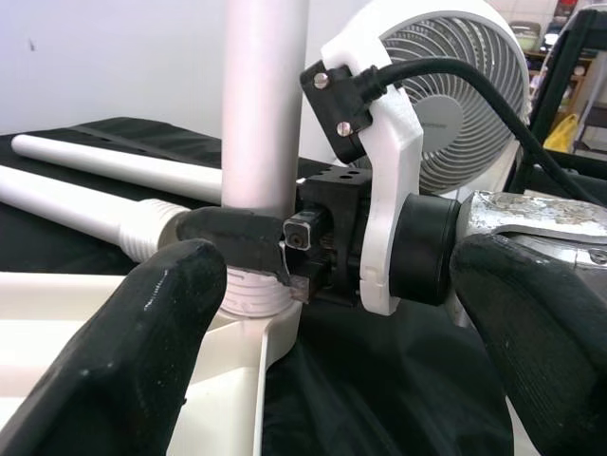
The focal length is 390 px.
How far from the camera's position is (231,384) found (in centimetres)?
19.4

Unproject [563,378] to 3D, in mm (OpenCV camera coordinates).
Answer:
(42, 25, 62)

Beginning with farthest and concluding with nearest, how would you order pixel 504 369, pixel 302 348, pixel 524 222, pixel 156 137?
pixel 156 137, pixel 302 348, pixel 524 222, pixel 504 369

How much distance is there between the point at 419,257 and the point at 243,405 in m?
0.110

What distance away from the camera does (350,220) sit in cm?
15.9

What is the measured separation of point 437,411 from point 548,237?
12.5cm

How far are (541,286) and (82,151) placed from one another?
1.415 ft

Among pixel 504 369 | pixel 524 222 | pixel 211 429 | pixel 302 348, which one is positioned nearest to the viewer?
pixel 504 369

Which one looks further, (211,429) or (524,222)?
(211,429)

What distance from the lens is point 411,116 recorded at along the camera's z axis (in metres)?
0.154

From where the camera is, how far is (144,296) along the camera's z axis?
6.6 centimetres

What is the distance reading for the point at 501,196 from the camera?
0.146m

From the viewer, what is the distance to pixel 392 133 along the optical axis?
141mm

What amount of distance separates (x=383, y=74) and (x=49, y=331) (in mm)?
212

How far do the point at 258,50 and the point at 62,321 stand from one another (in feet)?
0.589

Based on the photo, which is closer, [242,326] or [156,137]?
[242,326]

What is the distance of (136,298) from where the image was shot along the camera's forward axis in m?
0.065

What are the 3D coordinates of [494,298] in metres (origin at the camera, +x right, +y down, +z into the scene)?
(0.040, 0.015, 0.082)

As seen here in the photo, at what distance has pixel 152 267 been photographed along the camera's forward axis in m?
0.074

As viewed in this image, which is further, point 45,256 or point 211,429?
point 45,256

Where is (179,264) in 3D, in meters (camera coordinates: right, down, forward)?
(-0.025, 0.008, 0.077)

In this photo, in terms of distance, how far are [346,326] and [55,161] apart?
354mm

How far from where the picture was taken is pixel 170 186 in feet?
1.233
